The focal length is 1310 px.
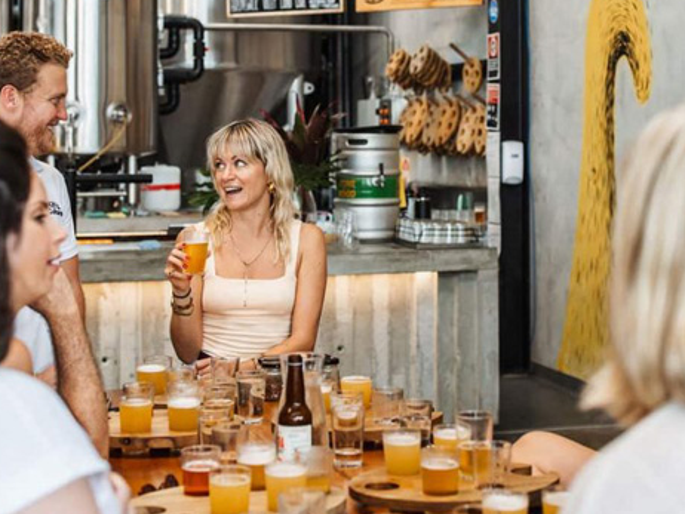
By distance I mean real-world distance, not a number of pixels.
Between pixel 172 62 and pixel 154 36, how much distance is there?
4.44ft

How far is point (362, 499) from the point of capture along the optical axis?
252cm

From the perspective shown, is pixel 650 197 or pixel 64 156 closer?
pixel 650 197

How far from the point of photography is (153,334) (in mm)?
5688

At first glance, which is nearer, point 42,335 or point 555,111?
point 42,335

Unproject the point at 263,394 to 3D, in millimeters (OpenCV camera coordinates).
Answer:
(-203, 352, 3343)

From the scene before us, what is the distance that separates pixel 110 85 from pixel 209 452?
5.42m

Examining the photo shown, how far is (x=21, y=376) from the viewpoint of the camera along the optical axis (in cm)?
162

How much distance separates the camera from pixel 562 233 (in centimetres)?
761

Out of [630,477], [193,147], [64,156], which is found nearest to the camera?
[630,477]

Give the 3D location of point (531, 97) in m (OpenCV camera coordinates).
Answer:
(1.17, -0.99, 8.12)

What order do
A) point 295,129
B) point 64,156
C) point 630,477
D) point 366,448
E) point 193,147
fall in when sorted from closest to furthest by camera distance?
1. point 630,477
2. point 366,448
3. point 295,129
4. point 64,156
5. point 193,147

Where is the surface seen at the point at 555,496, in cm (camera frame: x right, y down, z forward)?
(37, 42, 226)

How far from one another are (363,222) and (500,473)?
3817mm

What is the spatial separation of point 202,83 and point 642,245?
8.56m

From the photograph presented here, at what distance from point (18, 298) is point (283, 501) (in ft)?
2.04

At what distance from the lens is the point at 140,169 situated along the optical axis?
8.69m

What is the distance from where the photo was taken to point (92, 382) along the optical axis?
284cm

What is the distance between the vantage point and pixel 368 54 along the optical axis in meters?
10.7

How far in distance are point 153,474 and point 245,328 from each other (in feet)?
5.53

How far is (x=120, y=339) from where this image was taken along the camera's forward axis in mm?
5655

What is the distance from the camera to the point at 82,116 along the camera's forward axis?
25.0 ft

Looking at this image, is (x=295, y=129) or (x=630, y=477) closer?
(x=630, y=477)
